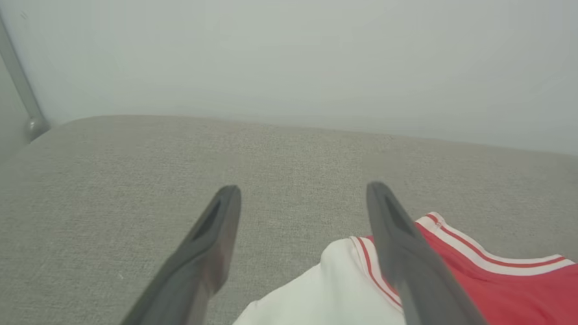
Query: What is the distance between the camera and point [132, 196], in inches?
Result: Somewhere near 12.6in.
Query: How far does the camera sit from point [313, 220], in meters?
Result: Looks like 0.298m.
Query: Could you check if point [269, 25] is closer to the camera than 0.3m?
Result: no
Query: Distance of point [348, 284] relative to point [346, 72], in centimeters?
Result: About 41.8cm.
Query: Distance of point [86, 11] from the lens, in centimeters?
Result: I'd estimate 53.8cm.
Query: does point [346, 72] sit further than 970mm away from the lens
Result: no
